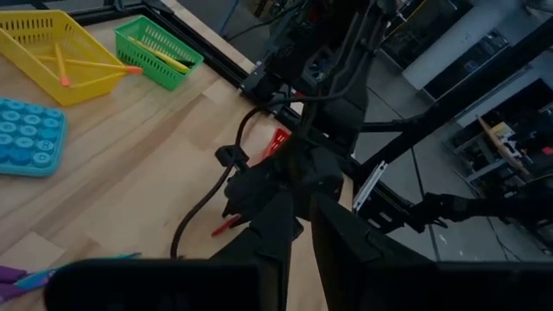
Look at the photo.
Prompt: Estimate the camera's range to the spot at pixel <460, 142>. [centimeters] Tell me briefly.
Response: It's 518.9 centimeters away.

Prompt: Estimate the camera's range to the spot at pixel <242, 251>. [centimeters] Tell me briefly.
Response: It's 6.1 centimeters away.

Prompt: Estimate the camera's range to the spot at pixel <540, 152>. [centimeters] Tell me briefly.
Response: It's 424.8 centimeters away.

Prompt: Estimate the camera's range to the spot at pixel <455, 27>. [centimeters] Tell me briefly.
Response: It's 457.4 centimeters away.

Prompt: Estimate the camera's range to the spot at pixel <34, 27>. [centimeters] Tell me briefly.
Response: It's 43.9 centimeters away.

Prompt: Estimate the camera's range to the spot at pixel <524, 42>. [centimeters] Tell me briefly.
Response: It's 54.1 centimeters away.

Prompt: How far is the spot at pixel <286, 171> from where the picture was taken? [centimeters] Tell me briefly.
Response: Roughly 36.1 centimeters from the viewpoint.

